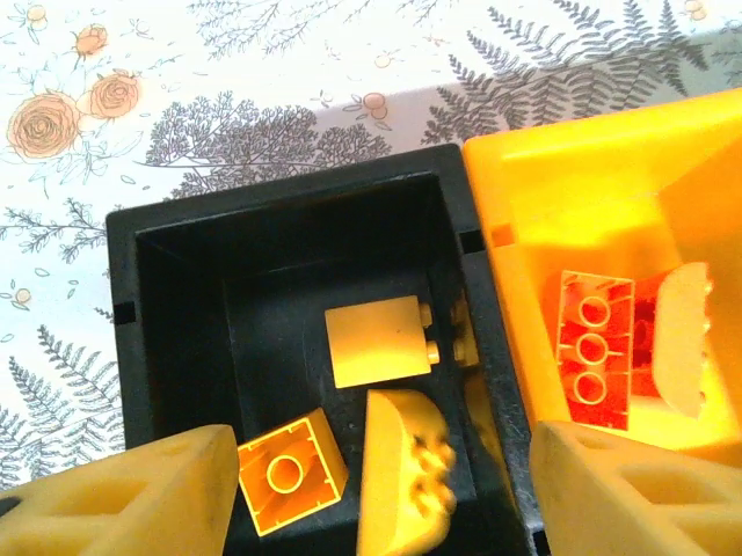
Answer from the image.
**Can you estimate how wide the yellow lego seen at (379, 344) actually is? (in centimeters) Just the number.**
4

**Work out which of the orange-yellow bin and the orange lego seen at (292, 468) is closer to the camera.**
orange lego

**How far back from the lens is the yellow lego seen at (379, 344)? (in centimeters) Just the number.**
18

